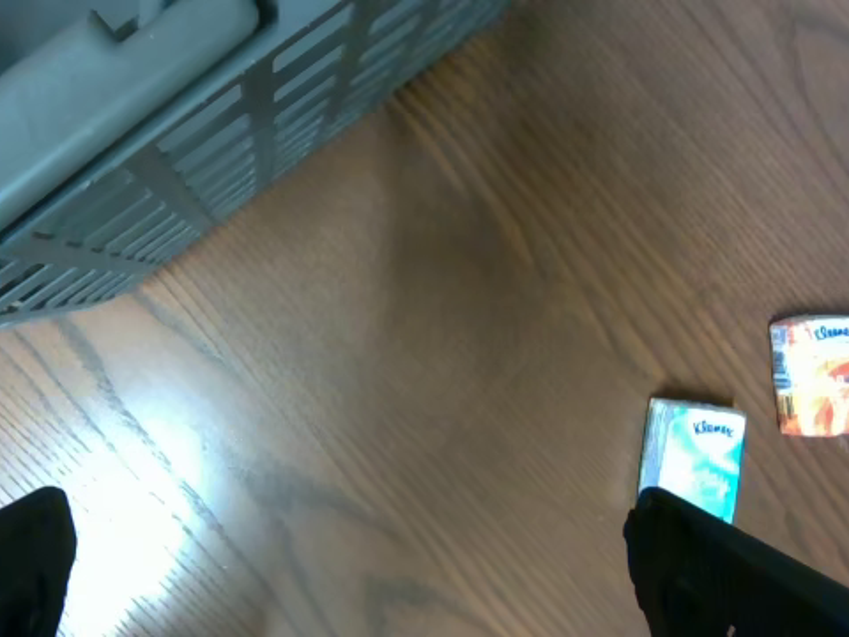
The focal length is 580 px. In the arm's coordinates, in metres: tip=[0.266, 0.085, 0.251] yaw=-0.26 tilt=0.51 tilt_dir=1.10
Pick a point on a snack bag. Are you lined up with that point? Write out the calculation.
Snack bag: at (823, 344)
Going straight down, the gripper lands at: (296, 392)
Offset right in the picture ≈ 0.326 m
Offset up in the picture ≈ 0.032 m
Picture right, in the arm's axes = (cos(yaw), sin(yaw)) = (cos(-0.26), sin(-0.26)) = (0.966, -0.257)
Picture up, in the arm's axes = (-sin(yaw), cos(yaw)) = (0.257, 0.966)
Move = offset right · picture right + offset up · picture up = 0.326 · (0.966, -0.257) + 0.032 · (0.257, 0.966) = (0.323, -0.053) m
Goal = tip + move = (0.266, 0.085) + (0.323, -0.053) = (0.589, 0.032) m
Length of the move = √(0.323² + (-0.053)²) = 0.327 m
Lined up (within 0.02 m)? 0.327 ≥ 0.02, so no
